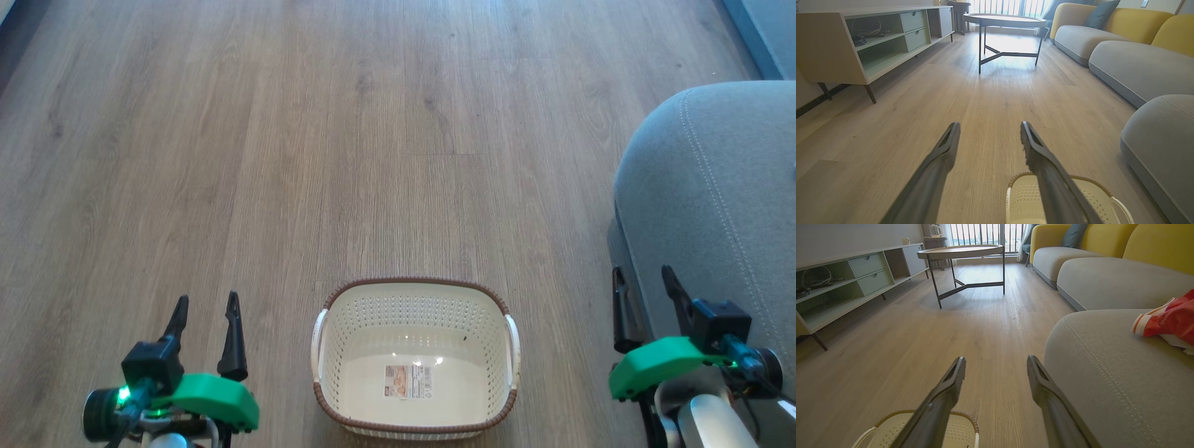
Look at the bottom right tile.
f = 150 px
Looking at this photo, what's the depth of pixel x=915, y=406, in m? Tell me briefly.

The range from the camera to pixel x=915, y=406 is 0.631 metres.

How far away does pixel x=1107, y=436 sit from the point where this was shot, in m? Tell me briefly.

Looking through the camera, pixel x=1107, y=436 is about 0.238 metres away.

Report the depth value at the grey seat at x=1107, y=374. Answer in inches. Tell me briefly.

From the viewpoint of this photo, the grey seat at x=1107, y=374 is 10.9 inches away.

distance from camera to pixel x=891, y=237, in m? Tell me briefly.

Seen from the camera, pixel x=891, y=237 lies at a depth of 2.025 metres.

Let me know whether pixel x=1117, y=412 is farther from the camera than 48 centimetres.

Nope.

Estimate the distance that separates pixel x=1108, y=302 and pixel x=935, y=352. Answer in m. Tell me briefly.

The segment joining pixel x=1108, y=302 and pixel x=935, y=352 has a length of 1.006 metres.

